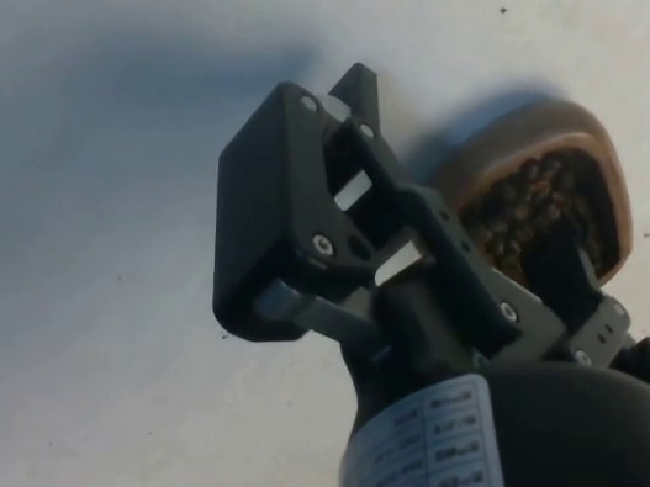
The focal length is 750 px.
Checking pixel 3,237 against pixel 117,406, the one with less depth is pixel 3,237.
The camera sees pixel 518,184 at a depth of 28.5 cm.
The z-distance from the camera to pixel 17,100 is 24.5 cm.
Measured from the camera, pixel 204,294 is 30.8 cm away.
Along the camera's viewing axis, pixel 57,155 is 25.9 cm out.
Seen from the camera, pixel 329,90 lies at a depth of 24.8 cm.
